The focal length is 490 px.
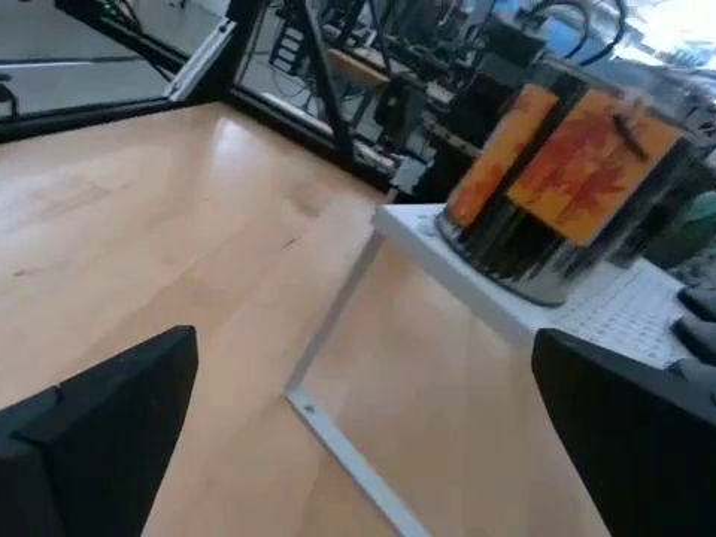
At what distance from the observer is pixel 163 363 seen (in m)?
0.086

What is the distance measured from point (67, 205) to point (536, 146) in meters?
0.315

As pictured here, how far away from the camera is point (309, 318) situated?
372 mm

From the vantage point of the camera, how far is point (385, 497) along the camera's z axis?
267mm

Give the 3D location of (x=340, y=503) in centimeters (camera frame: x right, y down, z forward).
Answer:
(-0.9, 12.2, 25.1)

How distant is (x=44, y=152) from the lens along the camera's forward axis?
0.379 meters

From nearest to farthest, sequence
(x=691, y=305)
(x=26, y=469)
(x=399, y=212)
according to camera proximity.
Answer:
1. (x=26, y=469)
2. (x=399, y=212)
3. (x=691, y=305)

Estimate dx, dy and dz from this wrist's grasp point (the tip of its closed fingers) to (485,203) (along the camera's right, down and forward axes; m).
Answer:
(0.053, -0.047, 0.108)

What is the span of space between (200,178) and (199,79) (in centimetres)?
24.1

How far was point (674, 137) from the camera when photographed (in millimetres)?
187

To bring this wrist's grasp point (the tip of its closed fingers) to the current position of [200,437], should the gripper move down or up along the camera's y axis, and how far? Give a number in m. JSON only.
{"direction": "down", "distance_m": 0.068}

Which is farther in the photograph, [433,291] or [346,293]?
[433,291]

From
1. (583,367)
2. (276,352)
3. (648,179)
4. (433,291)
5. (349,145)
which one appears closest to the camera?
(583,367)

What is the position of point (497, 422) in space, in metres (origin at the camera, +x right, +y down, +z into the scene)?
(0.106, 0.118, 0.379)

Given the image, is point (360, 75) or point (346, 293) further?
point (360, 75)

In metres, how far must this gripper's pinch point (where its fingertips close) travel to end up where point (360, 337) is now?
0.274

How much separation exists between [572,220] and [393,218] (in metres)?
0.078

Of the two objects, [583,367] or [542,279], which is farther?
[542,279]

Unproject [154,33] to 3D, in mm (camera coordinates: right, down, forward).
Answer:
(-319, -368, 733)

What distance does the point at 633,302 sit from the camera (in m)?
0.313

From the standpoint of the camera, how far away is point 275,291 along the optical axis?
0.377 meters

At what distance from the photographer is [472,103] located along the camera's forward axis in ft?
1.702

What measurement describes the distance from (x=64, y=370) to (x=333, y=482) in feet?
0.493

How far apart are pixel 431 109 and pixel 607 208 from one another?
1.156 ft

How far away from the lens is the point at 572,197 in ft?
0.620

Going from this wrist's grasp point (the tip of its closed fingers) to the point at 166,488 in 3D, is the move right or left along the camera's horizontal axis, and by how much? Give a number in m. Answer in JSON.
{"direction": "left", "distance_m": 0.089}

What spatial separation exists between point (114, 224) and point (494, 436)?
32.1 centimetres
